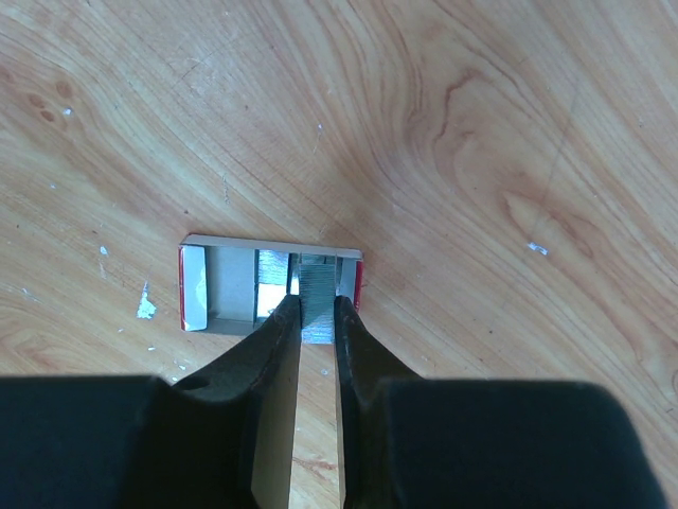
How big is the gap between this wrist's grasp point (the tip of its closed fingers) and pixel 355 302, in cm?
2.0

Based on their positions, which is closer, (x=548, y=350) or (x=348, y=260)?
(x=348, y=260)

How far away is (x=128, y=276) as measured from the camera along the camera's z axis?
0.537 ft

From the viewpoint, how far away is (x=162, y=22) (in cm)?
12.8

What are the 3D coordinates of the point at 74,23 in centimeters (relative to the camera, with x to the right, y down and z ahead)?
(-8.2, -7.1, 12.8)

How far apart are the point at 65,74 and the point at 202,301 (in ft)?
0.295

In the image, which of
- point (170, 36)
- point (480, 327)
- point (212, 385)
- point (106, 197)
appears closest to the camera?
point (212, 385)

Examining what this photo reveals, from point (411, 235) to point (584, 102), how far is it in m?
0.074

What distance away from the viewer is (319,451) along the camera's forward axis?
205 mm

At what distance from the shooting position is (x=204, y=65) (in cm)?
13.3

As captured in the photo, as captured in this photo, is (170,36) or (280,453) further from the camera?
(170,36)

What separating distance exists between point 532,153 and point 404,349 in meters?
0.094

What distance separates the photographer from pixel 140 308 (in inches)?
6.68

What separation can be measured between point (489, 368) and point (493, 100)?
4.52 inches

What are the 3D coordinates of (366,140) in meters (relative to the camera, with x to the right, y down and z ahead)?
(0.011, -0.039, 0.144)

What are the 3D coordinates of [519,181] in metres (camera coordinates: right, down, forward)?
(0.068, -0.026, 0.151)

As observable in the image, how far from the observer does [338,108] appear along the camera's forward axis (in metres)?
0.140

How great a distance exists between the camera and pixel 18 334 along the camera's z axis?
0.174 metres

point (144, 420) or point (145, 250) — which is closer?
point (144, 420)

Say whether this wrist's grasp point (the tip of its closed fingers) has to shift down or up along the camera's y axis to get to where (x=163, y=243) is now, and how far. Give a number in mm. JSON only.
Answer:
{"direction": "up", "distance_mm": 23}

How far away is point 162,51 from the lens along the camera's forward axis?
132 mm

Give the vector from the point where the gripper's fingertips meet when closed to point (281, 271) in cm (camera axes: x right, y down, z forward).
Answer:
(-1.5, -1.2, 1.2)

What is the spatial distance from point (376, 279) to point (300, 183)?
49 mm

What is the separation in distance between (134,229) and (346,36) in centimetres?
10.3

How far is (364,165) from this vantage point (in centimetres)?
14.8

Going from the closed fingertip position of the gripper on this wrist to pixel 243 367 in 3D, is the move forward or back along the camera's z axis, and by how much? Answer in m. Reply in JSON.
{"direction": "back", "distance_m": 0.065}

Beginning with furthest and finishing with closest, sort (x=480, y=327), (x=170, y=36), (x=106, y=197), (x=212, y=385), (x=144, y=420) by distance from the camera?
(x=480, y=327) → (x=106, y=197) → (x=170, y=36) → (x=212, y=385) → (x=144, y=420)
